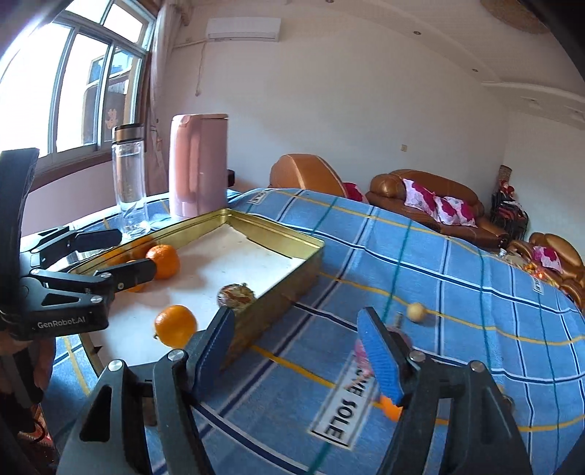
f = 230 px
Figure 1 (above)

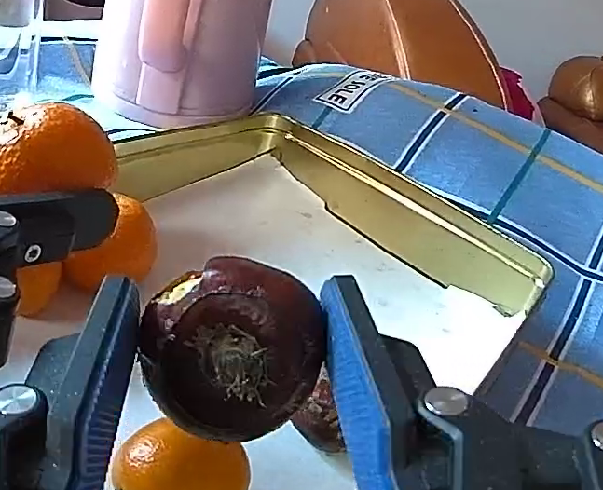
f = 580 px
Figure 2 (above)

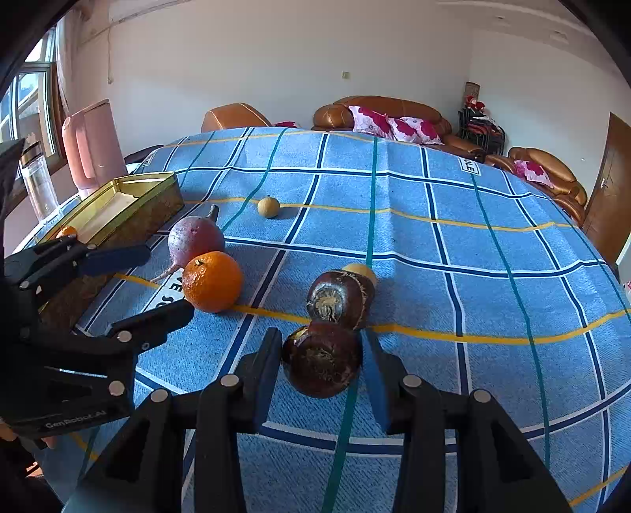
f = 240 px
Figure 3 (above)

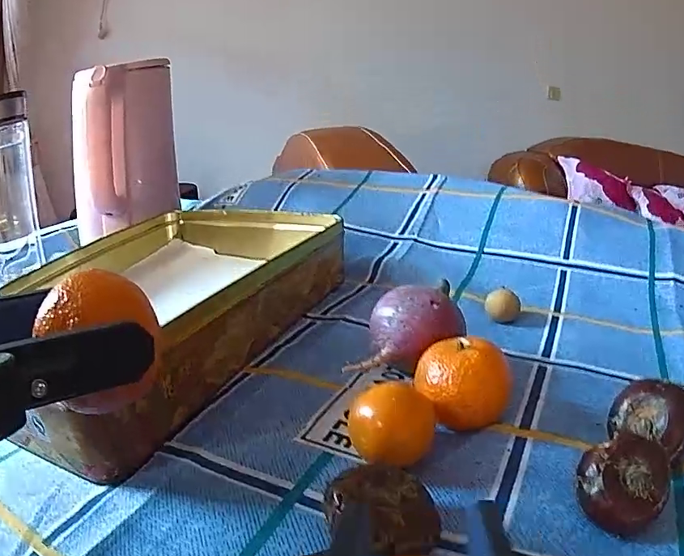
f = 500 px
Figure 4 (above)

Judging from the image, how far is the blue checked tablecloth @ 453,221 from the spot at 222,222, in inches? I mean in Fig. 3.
10.6 in
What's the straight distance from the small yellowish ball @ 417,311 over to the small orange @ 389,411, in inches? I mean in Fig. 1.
5.4 in
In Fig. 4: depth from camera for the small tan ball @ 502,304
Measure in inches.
13.0 in
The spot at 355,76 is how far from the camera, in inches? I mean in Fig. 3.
82.9 in
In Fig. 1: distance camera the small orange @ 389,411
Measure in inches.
4.9 in
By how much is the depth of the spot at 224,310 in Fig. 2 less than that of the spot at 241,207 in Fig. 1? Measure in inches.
14.0 in
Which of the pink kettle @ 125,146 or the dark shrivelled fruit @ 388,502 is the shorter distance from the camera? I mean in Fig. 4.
The dark shrivelled fruit
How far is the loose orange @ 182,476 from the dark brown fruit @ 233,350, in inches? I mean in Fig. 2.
2.3 in
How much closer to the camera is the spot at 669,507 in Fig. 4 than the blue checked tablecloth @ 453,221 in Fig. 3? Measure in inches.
3.8 in
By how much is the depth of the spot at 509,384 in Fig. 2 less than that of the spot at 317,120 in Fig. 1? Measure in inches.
74.7 in
